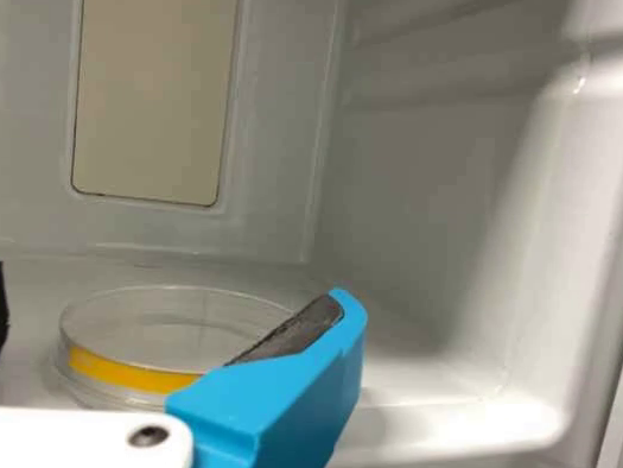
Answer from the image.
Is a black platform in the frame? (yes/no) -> no
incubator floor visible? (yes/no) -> yes
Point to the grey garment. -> I can't spot any grey garment.
